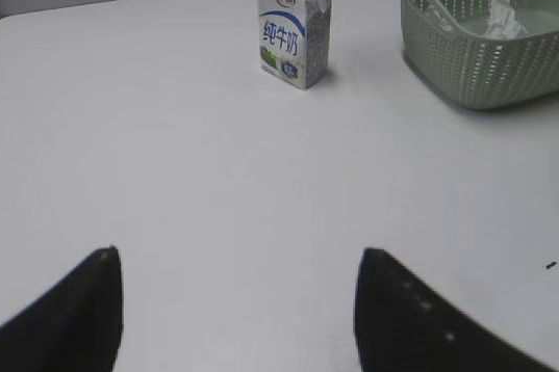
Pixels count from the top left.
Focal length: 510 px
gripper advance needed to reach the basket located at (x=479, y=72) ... 31.0 cm
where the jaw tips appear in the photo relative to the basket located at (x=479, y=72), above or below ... below
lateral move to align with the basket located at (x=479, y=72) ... right by 19.8 cm
